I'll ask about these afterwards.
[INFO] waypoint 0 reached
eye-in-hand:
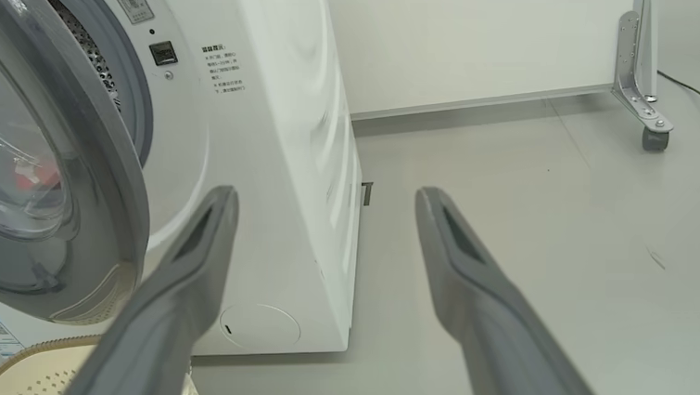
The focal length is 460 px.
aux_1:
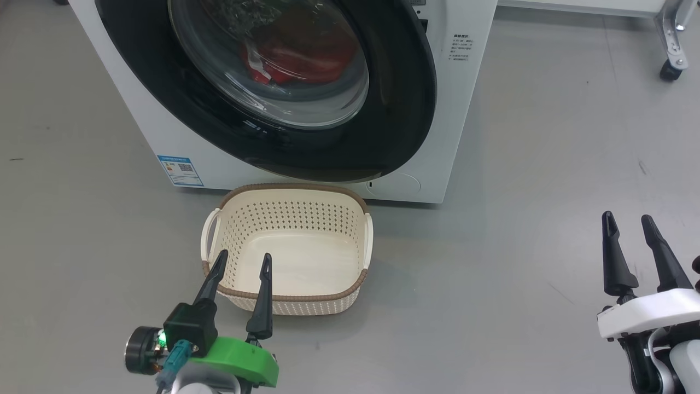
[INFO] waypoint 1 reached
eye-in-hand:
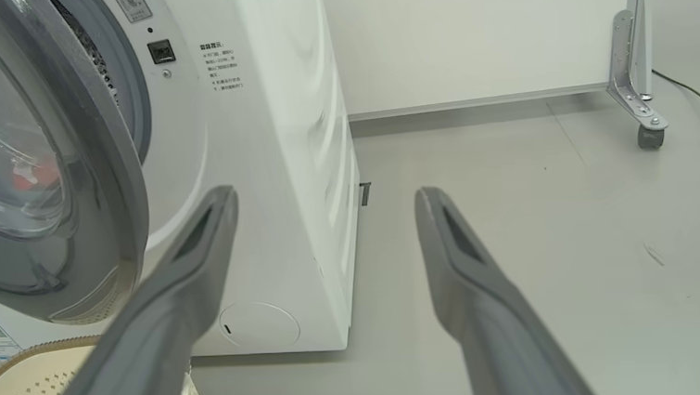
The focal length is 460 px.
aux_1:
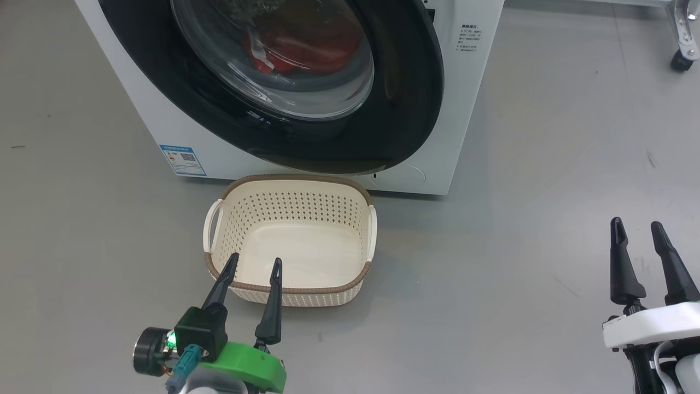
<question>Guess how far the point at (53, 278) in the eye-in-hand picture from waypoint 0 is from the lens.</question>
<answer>I'd estimate 430 mm.</answer>
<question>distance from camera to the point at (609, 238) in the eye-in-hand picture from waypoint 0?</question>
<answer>About 731 mm from the camera.</answer>
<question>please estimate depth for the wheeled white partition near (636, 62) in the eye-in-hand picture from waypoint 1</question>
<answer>About 928 mm from the camera.</answer>
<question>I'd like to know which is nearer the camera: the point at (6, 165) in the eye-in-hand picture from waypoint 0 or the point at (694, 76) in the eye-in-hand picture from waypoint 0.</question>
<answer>The point at (6, 165) in the eye-in-hand picture from waypoint 0, it seems.</answer>
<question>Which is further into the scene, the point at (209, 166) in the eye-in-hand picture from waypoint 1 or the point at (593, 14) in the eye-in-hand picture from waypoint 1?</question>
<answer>It would be the point at (593, 14) in the eye-in-hand picture from waypoint 1.</answer>
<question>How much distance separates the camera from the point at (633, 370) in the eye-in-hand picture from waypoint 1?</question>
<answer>About 561 mm from the camera.</answer>
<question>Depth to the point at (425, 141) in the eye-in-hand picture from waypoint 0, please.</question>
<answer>Estimated at 1036 mm.</answer>
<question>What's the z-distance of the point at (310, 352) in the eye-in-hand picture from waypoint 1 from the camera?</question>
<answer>Estimated at 643 mm.</answer>
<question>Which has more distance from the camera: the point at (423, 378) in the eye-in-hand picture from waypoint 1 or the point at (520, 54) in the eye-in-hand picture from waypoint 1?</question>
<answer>That's the point at (520, 54) in the eye-in-hand picture from waypoint 1.</answer>
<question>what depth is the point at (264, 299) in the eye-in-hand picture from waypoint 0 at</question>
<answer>Looks like 545 mm.</answer>
